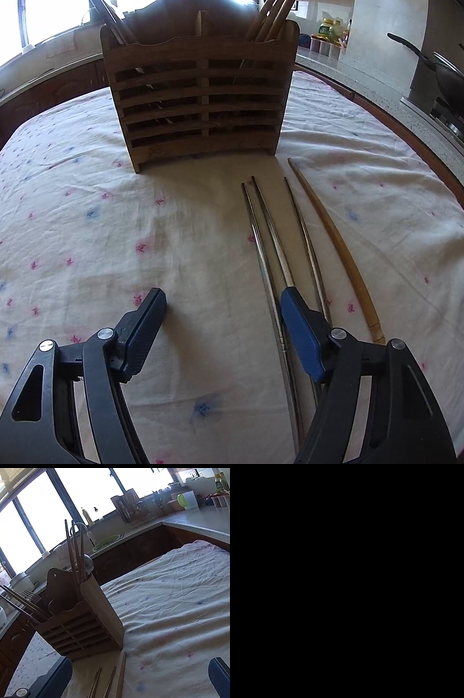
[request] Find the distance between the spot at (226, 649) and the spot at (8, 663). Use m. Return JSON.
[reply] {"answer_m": 1.328}
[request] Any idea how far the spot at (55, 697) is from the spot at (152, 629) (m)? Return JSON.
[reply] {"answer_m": 0.233}
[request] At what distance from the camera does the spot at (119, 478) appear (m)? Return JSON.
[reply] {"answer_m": 1.735}
